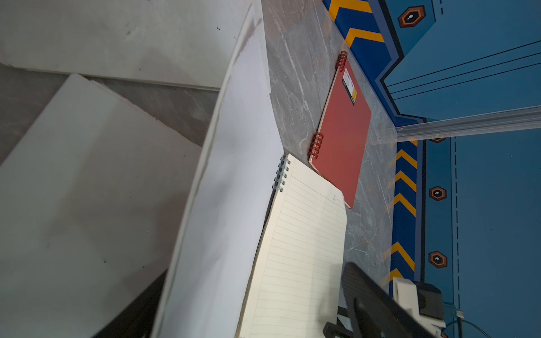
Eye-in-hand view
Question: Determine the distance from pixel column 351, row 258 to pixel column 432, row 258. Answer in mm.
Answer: Roughly 385 mm.

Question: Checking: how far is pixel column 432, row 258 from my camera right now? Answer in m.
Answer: Roughly 0.588 m.

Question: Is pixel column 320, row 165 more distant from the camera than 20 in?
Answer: No.

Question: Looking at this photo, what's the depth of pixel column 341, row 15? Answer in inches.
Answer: Roughly 16.2 in.

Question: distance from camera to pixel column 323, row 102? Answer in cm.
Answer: Roughly 35.2 cm.

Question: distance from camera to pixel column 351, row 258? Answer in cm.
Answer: Roughly 41.2 cm.

